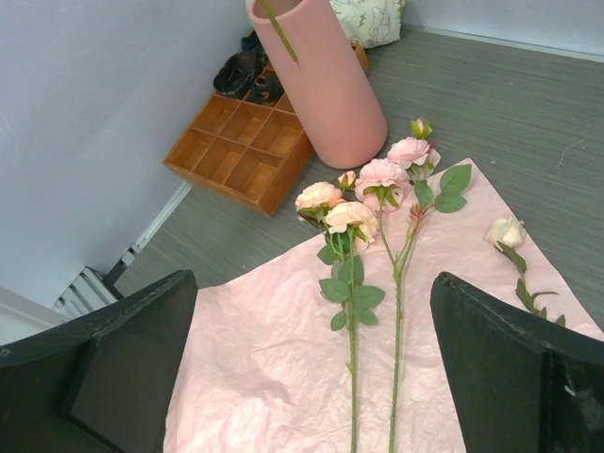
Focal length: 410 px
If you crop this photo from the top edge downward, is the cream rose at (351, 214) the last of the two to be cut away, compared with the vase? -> yes
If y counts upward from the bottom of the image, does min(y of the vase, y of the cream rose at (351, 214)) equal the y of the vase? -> no
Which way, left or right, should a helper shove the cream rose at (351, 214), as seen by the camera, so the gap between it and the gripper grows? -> right
